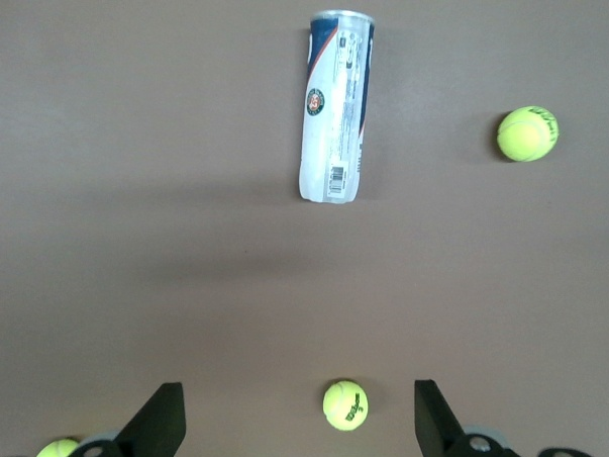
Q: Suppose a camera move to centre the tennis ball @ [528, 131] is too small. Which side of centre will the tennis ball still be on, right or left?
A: right
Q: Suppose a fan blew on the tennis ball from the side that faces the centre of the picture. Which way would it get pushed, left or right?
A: right
